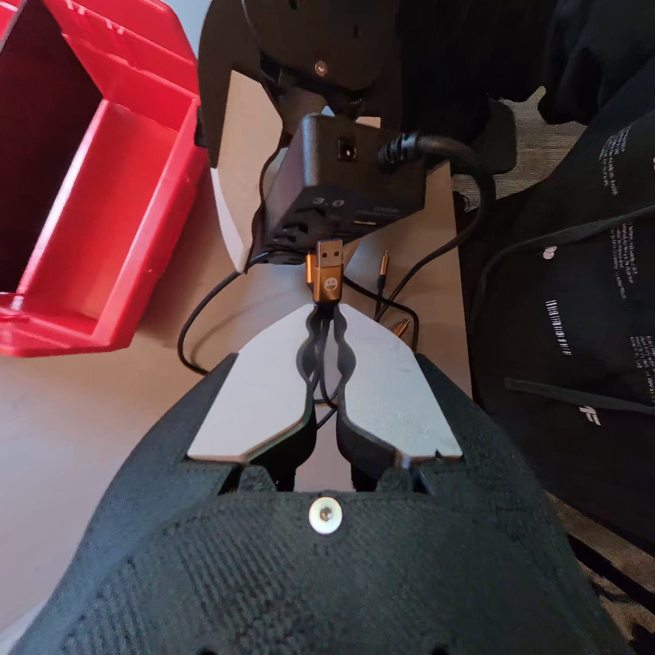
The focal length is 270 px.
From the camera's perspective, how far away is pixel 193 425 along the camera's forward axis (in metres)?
0.070

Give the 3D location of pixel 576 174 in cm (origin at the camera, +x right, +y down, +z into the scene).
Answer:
(21.2, -13.1, 23.4)

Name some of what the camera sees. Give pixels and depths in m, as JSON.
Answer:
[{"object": "orange USB plug", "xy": [326, 273], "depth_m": 0.131}, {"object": "black hub", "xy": [340, 191], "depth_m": 0.086}, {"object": "red bin", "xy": [106, 177], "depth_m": 0.241}]

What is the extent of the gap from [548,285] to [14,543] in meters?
0.512

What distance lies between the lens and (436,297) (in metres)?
0.299

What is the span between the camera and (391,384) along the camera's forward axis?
0.083 metres

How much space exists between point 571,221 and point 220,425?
30.7cm

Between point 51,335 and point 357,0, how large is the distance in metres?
0.248

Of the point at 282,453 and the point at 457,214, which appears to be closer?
the point at 282,453

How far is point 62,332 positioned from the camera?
0.190m

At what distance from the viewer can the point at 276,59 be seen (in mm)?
122

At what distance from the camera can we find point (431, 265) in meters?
0.297

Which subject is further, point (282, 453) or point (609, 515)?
point (609, 515)

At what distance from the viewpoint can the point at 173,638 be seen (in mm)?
37

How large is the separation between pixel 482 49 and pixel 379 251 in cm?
19.3

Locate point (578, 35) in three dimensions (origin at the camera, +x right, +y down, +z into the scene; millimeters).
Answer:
(209, -243, 229)

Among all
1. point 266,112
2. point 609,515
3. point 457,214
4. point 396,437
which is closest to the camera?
point 396,437

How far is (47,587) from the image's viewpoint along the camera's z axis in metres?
0.235
